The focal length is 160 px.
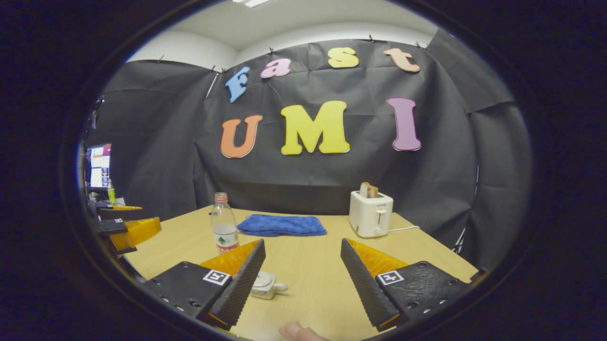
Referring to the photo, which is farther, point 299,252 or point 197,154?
point 197,154

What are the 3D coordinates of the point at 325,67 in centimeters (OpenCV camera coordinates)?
(13.4, -78.6, 75.6)

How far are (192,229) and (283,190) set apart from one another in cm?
50.6

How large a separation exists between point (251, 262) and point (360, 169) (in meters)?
0.658

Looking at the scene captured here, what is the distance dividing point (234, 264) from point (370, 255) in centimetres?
10.7

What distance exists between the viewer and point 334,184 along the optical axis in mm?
712

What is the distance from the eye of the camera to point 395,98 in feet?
1.879

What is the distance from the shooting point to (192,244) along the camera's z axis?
37.2cm

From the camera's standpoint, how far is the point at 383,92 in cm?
62.2

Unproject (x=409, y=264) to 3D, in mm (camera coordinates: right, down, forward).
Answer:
(275, 268, 261)

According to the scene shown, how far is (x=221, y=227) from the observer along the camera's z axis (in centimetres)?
27.5

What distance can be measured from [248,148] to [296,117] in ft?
1.125

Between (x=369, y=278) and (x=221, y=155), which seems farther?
(x=221, y=155)

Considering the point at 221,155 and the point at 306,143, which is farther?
the point at 221,155

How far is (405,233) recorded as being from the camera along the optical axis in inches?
17.51

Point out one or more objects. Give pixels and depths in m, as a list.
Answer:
- teapot (265, 284): 0.190 m
- blue towel (280, 225): 0.576 m
- bottle (224, 229): 0.277 m
- wooden table (313, 277): 0.287 m
- white toaster (371, 213): 0.452 m

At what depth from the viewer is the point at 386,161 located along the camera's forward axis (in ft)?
2.060

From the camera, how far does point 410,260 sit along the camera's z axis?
27.7cm
